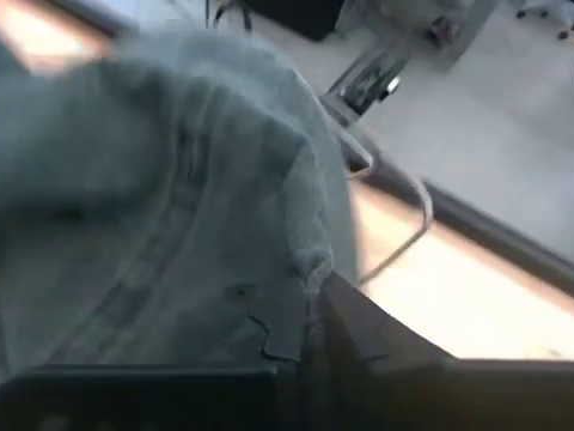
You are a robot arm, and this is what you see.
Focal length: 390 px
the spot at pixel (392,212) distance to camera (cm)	35.7
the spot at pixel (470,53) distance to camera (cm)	294.7
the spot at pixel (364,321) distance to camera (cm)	7.3
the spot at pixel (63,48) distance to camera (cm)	35.8
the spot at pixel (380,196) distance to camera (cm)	36.3
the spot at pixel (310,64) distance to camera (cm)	205.3
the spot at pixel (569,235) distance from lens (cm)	195.5
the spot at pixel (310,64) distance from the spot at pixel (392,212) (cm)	187.4
